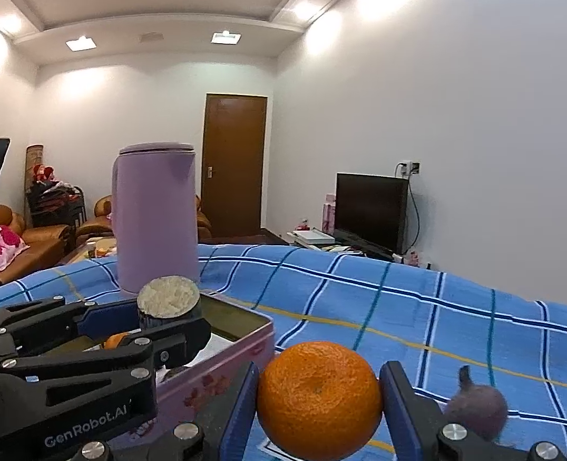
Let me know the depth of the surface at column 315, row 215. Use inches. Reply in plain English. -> The depth of the surface at column 315, row 215 is 124.3 inches.
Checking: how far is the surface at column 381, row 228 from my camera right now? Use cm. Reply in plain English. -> The range from the camera to the surface at column 381, row 228 is 193.1 centimeters.
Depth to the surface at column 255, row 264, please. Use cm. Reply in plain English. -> From the viewpoint of this photo, the surface at column 255, row 264 is 50.8 centimeters away.
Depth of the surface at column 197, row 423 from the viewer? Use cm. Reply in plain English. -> In this image, the depth of the surface at column 197, row 423 is roughly 7.4 centimeters.
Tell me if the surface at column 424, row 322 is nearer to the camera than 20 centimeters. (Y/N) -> N
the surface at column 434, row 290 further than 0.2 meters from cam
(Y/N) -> Y
